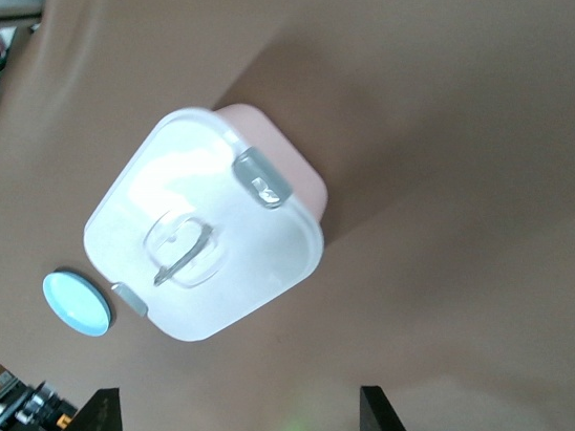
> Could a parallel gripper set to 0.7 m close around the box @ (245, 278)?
Yes
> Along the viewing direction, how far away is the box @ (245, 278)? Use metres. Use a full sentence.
The camera sees the box @ (245, 278) at a depth of 0.507 m.
